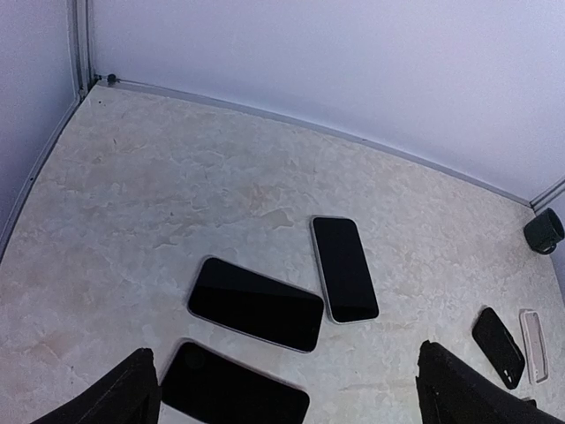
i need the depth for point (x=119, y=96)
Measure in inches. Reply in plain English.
The distance between the lens and point (x=119, y=96) is 17.0 inches.
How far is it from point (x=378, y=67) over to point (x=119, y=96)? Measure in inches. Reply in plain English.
Taking depth into account, point (x=378, y=67) and point (x=119, y=96) are 16.5 inches apart.
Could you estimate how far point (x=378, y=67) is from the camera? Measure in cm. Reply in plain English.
The distance between the lens and point (x=378, y=67) is 45.3 centimeters.
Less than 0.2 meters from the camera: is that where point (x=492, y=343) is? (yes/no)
No
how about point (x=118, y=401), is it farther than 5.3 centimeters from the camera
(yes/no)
Yes
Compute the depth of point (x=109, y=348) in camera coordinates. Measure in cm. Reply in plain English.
The camera sees point (x=109, y=348) at a depth of 25.9 centimeters.
